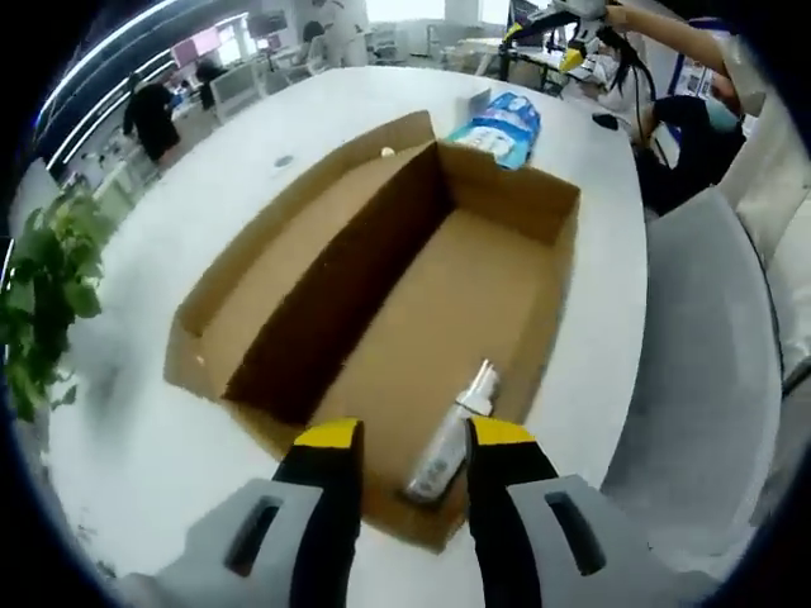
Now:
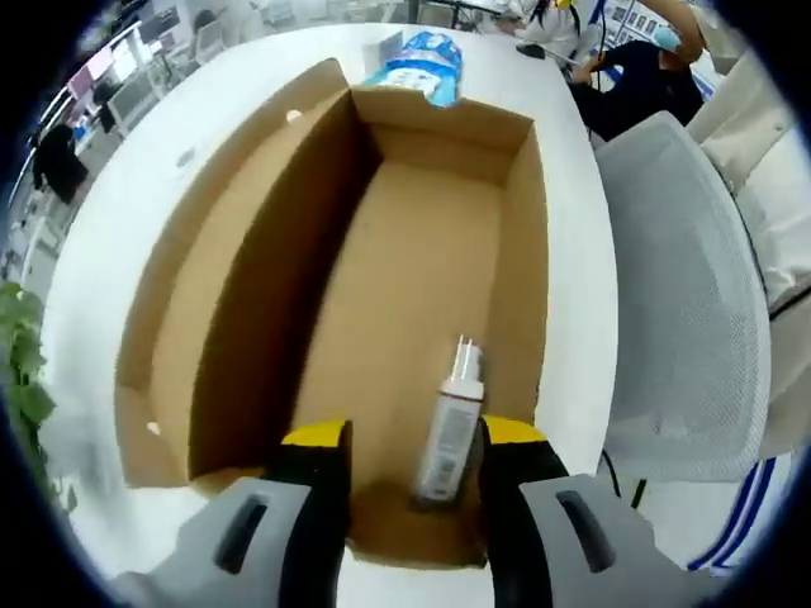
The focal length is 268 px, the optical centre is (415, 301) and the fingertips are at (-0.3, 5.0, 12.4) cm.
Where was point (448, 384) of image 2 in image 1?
[464, 396]
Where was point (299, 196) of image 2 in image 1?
[380, 221]
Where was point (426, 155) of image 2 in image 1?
[492, 208]
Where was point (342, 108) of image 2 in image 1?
[427, 157]
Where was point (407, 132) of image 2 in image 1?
[479, 186]
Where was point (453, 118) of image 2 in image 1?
[517, 181]
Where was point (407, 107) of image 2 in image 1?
[480, 165]
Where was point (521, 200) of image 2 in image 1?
[560, 259]
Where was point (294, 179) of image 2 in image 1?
[377, 208]
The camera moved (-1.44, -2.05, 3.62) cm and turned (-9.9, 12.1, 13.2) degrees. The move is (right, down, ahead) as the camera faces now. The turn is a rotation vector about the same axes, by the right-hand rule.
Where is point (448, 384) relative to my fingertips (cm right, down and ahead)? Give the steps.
Match in image 1: (464, 396)
Lens distortion: small
Corrected for the turn = (464, 396) rotated by (9.9, -12.1, -13.2) degrees = (420, 339)
Parallax in y = 339 - 384 = -45 px
Pixels from centre = 339 - 301 = 38 px
Depth = (focal length * move down - pixels from centre * move ahead) / parallax = (268 * (-2.05) - 38 * 3.62) / (-45) = (-549.4 - 137.56) / (-45) = -686.96 / (-45) = 15.3 cm
Right of the camera: about 1.9 cm
Down from the camera: about 4.9 cm
Offset = (right, down, depth) - fingertips = (1.9, 4.9, 15.3) - (-0.3, 5.0, 12.4) = (2.2, -0.1, 2.9) cm
Would closing now pinch that exact spot? no
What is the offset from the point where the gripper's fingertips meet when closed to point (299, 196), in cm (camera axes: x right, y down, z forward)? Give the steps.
Match in image 1: (380, 221)
Lens distortion: too large to triangulate
Depth: about 15.5 cm
Right of the camera: about -7.6 cm
Down from the camera: about -6.9 cm
Offset = (right, down, depth) - fingertips = (-7.6, -6.9, 15.5) - (-0.3, 5.0, 12.4) = (-7.3, -11.9, 3.1) cm
Would closing now pinch that exact spot? no
